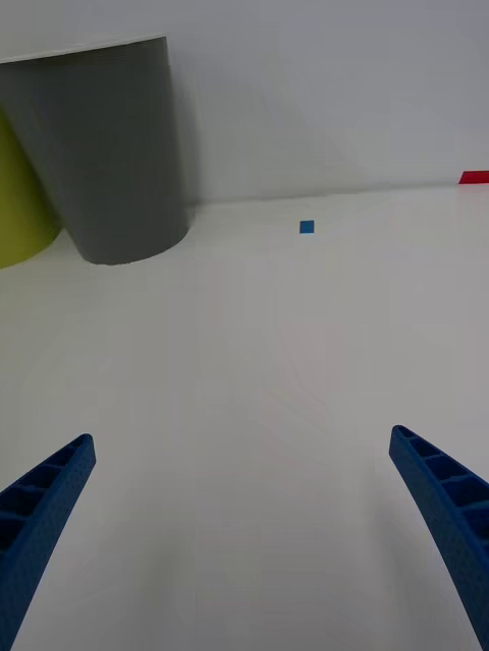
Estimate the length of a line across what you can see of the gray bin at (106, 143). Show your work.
Physical size ≈ 22.0 cm
Edges: (80, 53), (115, 263)
Size in the image = √((115 − 80)² + (263 − 53)²) = 213 px
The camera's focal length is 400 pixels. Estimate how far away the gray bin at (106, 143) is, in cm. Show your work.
Depth = focal length × physical size ÷ size in the image = 400 × 22.0 ÷ 213 = 41.3 cm
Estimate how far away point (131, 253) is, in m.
0.495
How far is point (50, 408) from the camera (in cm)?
32.1
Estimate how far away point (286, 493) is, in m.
0.242
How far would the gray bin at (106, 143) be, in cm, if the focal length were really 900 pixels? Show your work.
Depth = focal length × physical size ÷ size in the image = 900 × 22.0 ÷ 213 = 93.0 cm
